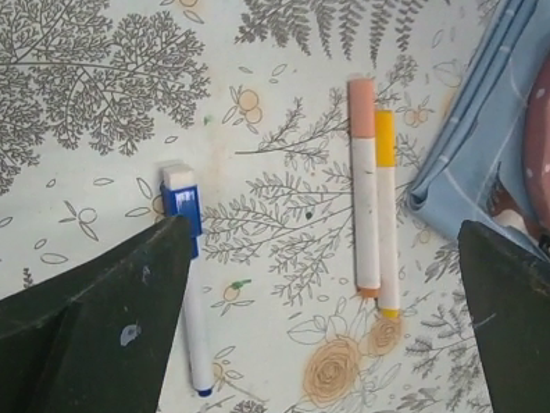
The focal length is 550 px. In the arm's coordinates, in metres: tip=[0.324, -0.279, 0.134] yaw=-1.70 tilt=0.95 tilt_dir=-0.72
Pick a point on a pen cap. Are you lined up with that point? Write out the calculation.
Pen cap: pixel (384, 116)
Spot straight below the gripper: (175, 181)
Offset right in the picture ≈ 0.116 m
Offset up in the picture ≈ 0.025 m
Picture right, in the arm's axes = (cos(yaw), sin(yaw)) = (cos(-1.70), sin(-1.70)) = (-0.129, -0.992)
Picture up, in the arm's axes = (-sin(yaw), cos(yaw)) = (0.992, -0.129)
Move = offset right × picture right + offset up × picture up = 0.116 × (-0.129, -0.992) + 0.025 × (0.992, -0.129) = (0.010, -0.118) m
Target = tip + move = (0.324, -0.279) + (0.010, -0.118) = (0.334, -0.397) m
Length of the move = √(0.010² + (-0.118)²) = 0.118 m
Lined up (within 0.02 m)? 0.118 ≥ 0.02, so no
